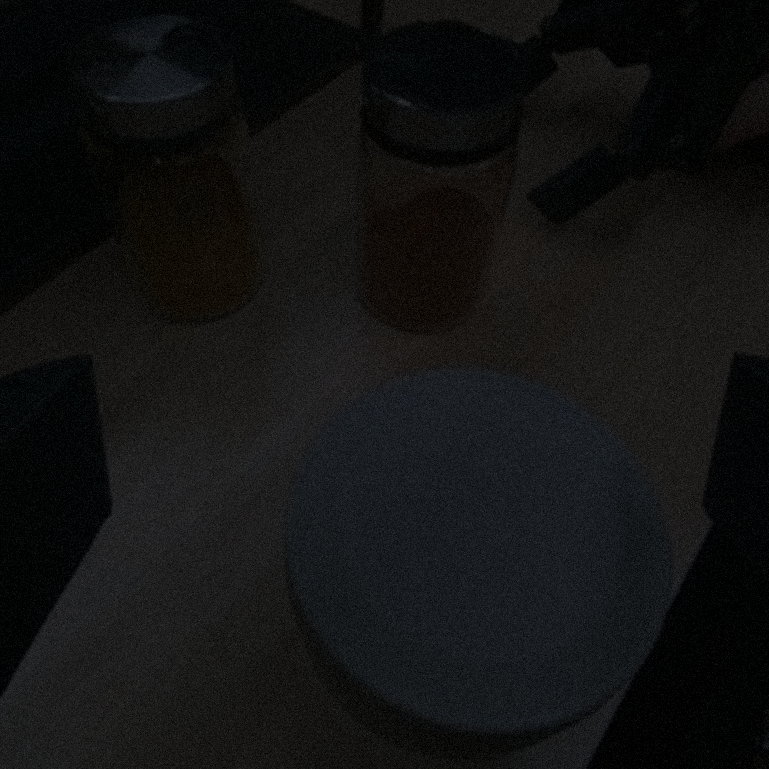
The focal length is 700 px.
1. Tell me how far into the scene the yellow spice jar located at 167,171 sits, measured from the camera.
209 millimetres
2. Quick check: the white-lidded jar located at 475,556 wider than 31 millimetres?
Yep
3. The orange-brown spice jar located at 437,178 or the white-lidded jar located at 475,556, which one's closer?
The white-lidded jar
